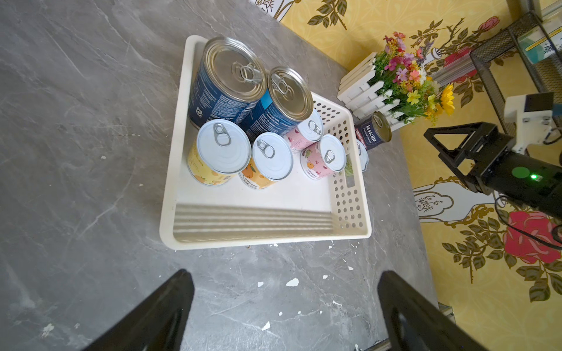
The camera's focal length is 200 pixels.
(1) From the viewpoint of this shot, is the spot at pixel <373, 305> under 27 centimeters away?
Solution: No.
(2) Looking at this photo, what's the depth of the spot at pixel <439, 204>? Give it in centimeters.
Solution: Roughly 69.7 centimeters.
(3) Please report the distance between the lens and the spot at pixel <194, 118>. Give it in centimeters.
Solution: Roughly 29.2 centimeters.
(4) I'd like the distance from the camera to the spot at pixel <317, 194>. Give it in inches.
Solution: Roughly 16.8 inches.
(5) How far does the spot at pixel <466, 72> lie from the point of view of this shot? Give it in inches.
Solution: Roughly 27.1 inches.
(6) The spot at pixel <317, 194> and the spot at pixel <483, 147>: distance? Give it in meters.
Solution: Roughly 0.270 meters.
